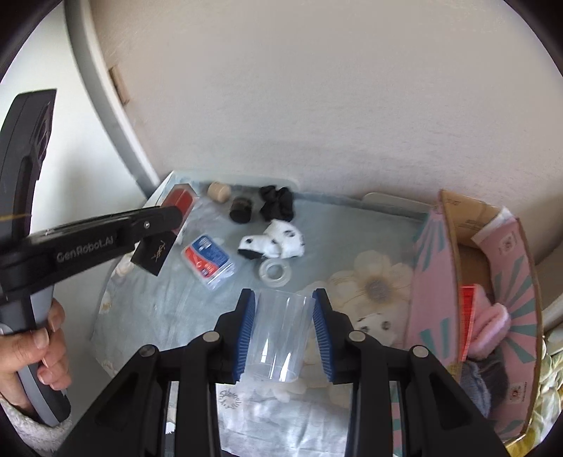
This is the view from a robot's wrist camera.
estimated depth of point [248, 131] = 10.8 inches
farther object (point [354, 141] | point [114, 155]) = point [114, 155]
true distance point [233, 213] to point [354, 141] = 7.9 inches
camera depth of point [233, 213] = 12.3 inches
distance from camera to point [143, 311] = 9.9 inches
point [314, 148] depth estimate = 10.8 inches
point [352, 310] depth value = 9.2 inches
